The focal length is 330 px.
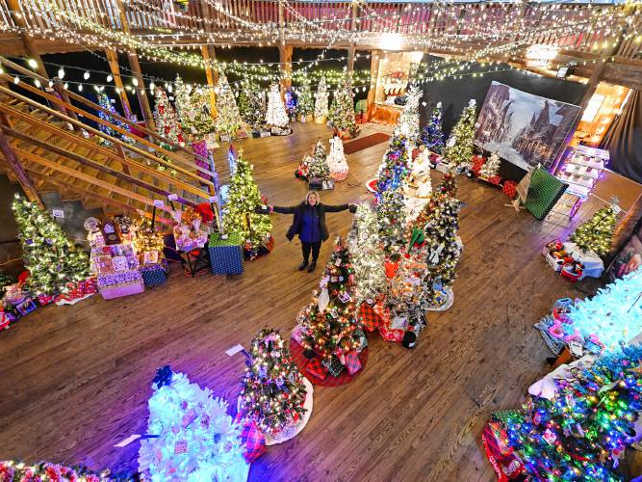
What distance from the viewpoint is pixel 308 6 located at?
12512 mm

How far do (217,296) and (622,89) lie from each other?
13.5 meters

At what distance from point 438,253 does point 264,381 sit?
10.9ft

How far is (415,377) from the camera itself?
4863 millimetres

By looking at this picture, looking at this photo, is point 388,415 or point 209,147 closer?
point 388,415

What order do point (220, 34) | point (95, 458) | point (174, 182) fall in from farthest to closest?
point (220, 34) → point (174, 182) → point (95, 458)

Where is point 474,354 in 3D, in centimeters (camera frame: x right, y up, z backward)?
(240, -178, -527)

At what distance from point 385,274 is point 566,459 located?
112 inches

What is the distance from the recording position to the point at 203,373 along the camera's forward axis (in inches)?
184

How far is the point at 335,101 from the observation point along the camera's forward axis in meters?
12.3

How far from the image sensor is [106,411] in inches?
164

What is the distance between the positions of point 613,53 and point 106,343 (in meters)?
11.6

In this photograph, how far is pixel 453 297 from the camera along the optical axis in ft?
20.6

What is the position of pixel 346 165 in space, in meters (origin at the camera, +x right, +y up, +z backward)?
(0.72, 2.26, -9.80)

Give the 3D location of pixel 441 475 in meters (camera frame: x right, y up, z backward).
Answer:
(1.39, -2.72, -3.86)

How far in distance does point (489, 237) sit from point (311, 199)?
191 inches

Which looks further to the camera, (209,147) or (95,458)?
(209,147)

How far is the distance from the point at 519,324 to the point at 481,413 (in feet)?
6.70

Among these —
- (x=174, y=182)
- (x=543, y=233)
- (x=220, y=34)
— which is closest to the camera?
(x=174, y=182)

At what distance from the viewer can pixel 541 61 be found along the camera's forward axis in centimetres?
905

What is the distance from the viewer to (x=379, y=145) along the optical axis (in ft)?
42.0

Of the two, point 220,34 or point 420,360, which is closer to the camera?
point 420,360

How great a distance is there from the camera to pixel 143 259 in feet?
19.7
